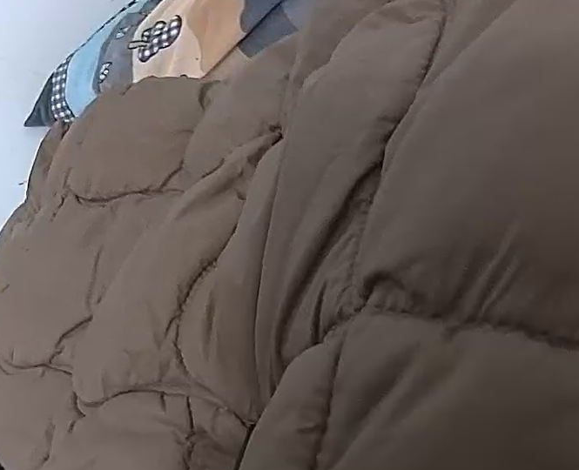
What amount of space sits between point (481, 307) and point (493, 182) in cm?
1.9

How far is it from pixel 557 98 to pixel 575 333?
3.7 centimetres

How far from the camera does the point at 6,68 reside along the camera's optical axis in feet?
3.278

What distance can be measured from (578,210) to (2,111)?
116.4cm

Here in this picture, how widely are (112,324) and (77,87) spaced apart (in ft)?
2.869

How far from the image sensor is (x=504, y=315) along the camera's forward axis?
2.68 inches

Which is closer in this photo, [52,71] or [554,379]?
[554,379]

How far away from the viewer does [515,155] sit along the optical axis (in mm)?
74

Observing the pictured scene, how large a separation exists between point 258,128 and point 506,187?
0.149 m

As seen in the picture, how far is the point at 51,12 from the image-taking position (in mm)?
1059

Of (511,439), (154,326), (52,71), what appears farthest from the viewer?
(52,71)

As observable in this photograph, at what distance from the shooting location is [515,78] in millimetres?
81

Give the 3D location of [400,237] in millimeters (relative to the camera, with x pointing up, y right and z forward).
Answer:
(0, 17, 80)

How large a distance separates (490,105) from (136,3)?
114.0 centimetres

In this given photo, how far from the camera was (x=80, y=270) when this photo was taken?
0.236 m

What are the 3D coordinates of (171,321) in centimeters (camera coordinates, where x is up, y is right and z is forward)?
(-2.8, -3.9, 17.1)

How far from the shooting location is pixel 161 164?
0.817 feet

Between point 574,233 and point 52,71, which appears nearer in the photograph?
point 574,233

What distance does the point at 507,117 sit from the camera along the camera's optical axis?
0.078 m

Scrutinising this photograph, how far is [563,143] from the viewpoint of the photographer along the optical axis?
71 mm

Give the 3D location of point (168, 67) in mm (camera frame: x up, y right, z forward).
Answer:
(263, -191, 794)

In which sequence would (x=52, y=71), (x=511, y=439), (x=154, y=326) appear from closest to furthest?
(x=511, y=439) → (x=154, y=326) → (x=52, y=71)

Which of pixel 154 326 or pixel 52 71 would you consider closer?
pixel 154 326
